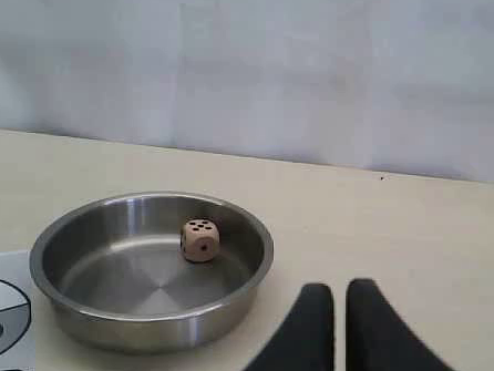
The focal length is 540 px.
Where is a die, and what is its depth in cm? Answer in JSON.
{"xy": [201, 240], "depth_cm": 47.8}
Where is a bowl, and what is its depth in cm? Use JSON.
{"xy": [143, 329], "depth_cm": 35.7}
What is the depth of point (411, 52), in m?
0.63
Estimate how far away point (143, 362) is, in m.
0.38
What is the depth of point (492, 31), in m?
0.62
